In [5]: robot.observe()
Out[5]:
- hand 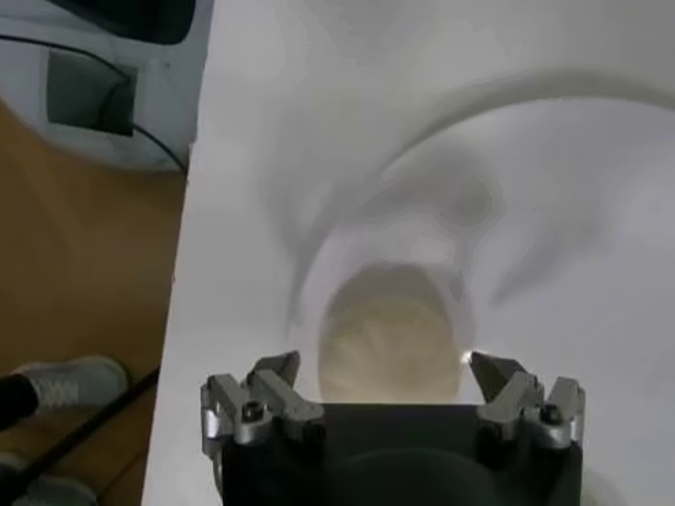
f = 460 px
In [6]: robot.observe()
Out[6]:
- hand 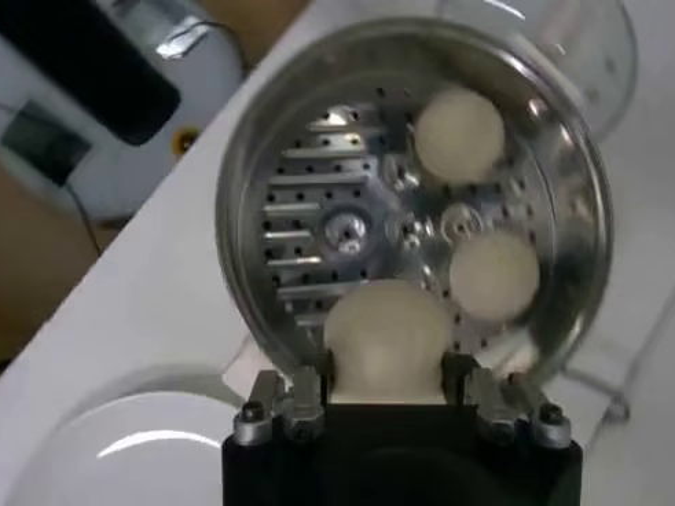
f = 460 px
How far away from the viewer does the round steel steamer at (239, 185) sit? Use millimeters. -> 334 mm
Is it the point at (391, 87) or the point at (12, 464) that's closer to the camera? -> the point at (391, 87)
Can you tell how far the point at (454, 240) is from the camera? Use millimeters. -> 396 mm
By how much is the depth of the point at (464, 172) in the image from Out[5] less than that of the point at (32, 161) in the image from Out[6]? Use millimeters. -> 784 mm
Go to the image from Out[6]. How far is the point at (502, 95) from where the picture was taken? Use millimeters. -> 384 mm
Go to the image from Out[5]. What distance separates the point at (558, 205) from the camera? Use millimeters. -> 249 mm
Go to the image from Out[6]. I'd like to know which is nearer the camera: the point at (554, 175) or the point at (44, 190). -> the point at (554, 175)
